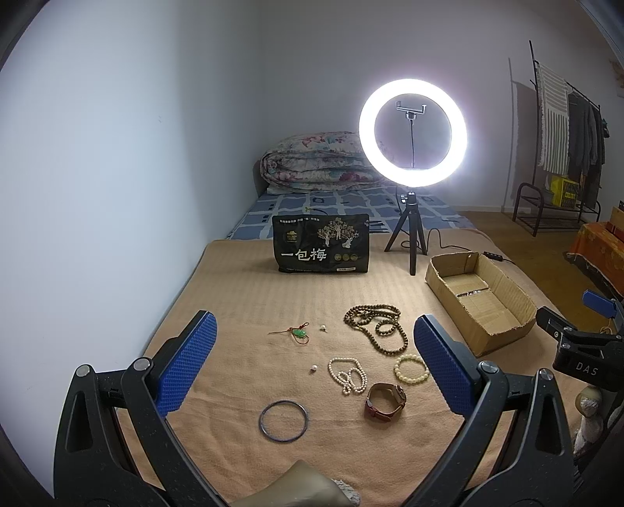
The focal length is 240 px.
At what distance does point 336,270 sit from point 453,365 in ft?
1.727

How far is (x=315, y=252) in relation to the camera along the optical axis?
0.592 metres

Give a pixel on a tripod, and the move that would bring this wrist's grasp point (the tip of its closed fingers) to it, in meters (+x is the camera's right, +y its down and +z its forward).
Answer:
(413, 224), offset (0.254, -0.090, 0.439)

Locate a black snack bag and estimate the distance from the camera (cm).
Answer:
(322, 244), 58.6 cm

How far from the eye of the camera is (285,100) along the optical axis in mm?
1469

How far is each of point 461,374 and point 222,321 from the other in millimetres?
474

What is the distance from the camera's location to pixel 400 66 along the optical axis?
1.309 meters

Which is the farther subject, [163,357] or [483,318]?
[483,318]

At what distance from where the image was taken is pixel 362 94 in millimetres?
1429

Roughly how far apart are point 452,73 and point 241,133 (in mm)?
1687

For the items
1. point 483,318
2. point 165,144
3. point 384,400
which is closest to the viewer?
point 384,400

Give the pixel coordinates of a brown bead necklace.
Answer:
(376, 328)

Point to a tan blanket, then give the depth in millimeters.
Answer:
(242, 304), 506 millimeters

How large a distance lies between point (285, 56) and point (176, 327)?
5.728 ft

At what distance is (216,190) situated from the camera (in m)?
0.810

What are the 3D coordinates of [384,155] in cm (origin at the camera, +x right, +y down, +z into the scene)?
(16.6, -20.9, 51.1)

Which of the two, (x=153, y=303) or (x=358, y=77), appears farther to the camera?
(x=358, y=77)

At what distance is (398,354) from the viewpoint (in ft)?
1.197

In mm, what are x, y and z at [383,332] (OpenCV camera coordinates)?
(129, 159, 408)

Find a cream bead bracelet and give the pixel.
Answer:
[410, 369]

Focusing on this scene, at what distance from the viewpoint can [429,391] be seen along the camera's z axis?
28.9cm

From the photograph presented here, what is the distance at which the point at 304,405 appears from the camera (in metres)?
0.300

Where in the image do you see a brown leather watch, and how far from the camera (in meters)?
(385, 401), 0.291 meters
